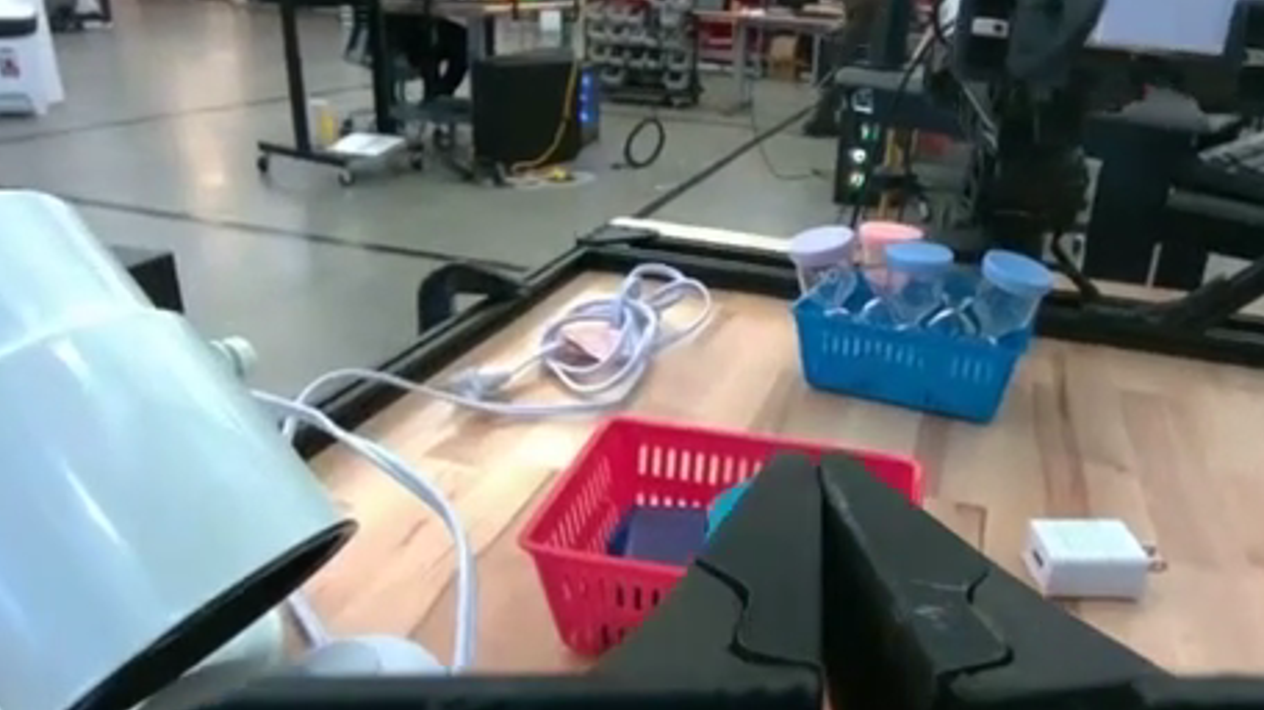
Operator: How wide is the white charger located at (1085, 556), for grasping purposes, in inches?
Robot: ~1.4 inches.
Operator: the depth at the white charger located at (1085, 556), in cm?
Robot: ~41.3 centimeters.
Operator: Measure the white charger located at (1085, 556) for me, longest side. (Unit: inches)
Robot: ~2.3 inches.
